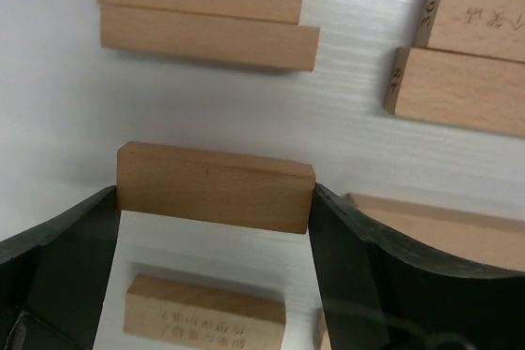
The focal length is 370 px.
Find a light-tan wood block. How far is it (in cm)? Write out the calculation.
Pixel: (211, 319)
Edge pixels: (127, 301), (282, 334)
Size in pixels = √((282 − 127)² + (334 − 301)²) = 158 px
Actual size ≈ 7.4 cm
Distance from the camera = focal length × actual size ÷ size in pixels = 370 × 7.4 ÷ 158 = 17.3 cm
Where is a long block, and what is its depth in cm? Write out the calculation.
Pixel: (470, 92)
Edge pixels: (453, 124), (464, 55)
Size in pixels = √((464 − 453)² + (124 − 55)²) = 70 px
Actual size ≈ 2.4 cm
Distance from the camera = focal length × actual size ÷ size in pixels = 370 × 2.4 ÷ 70 = 12.7 cm
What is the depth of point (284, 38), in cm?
12.2
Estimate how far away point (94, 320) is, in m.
0.115
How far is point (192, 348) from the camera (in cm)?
17.6
